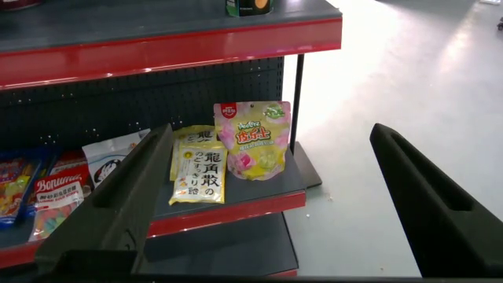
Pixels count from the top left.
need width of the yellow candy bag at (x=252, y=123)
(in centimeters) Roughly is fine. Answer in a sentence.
The estimated width of the yellow candy bag at (x=252, y=123) is 16 cm.
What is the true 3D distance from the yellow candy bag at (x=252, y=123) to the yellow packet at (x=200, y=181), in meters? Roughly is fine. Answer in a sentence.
As the crow flies, the yellow candy bag at (x=252, y=123) to the yellow packet at (x=200, y=181) is 0.20 m.
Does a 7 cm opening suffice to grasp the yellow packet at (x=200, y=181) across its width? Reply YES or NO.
NO
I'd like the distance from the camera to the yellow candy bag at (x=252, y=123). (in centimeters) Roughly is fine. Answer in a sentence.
Measured from the camera, the yellow candy bag at (x=252, y=123) is 58 cm away.
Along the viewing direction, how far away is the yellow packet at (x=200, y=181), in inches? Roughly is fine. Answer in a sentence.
The range from the camera to the yellow packet at (x=200, y=181) is 25 in.
